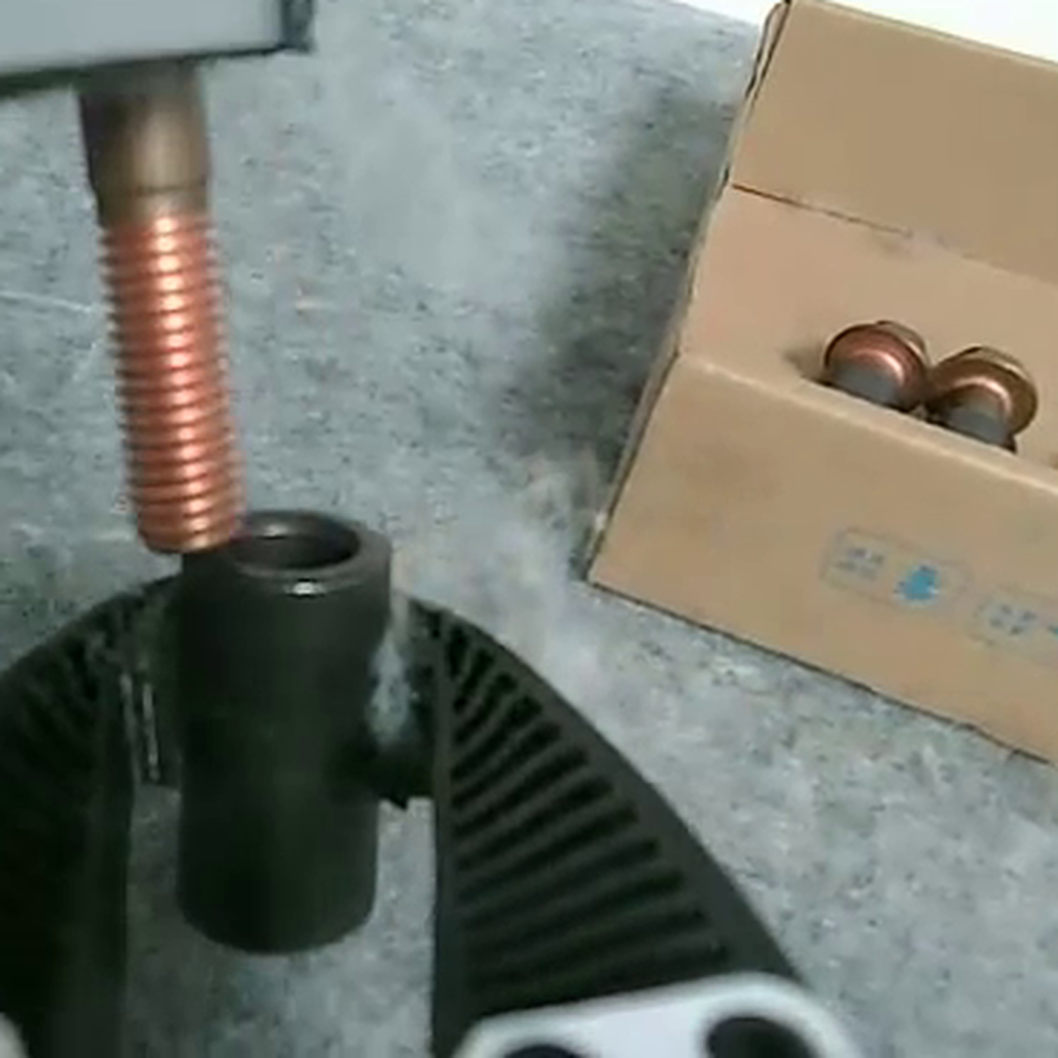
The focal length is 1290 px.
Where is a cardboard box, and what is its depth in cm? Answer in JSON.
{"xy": [961, 190], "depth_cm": 30.6}
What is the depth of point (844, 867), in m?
0.188
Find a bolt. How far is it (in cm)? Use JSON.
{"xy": [873, 356], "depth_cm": 25.2}
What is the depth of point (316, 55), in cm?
34.8
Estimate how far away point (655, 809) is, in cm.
9.2
